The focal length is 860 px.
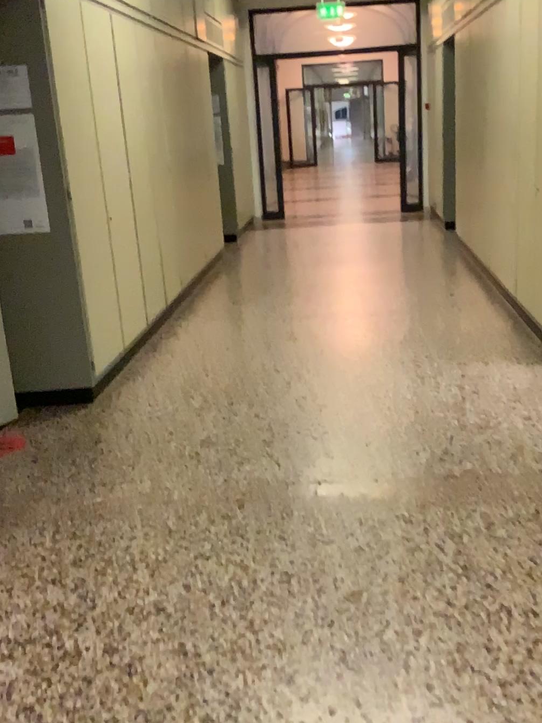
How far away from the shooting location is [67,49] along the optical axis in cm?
447

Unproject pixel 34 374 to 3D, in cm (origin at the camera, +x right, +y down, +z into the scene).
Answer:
(-129, 7, 473)

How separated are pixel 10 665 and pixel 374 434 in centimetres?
210

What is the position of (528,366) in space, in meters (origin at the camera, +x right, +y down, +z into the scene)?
(1.49, 0.03, 4.92)

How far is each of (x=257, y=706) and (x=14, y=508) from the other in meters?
1.68

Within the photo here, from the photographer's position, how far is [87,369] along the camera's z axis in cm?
479

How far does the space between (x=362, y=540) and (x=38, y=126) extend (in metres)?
2.71

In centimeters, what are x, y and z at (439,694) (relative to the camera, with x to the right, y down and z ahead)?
(45, 88, 225)

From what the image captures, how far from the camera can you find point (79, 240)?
4.60 meters

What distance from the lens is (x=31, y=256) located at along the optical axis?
4.58 metres

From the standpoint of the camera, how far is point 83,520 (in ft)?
11.2

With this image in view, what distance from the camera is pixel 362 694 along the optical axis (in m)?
2.27

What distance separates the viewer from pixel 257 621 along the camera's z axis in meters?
2.64

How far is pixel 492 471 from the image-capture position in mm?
3588

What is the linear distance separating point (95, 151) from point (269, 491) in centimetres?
237

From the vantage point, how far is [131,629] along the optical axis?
264 cm

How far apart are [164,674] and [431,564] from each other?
99 centimetres
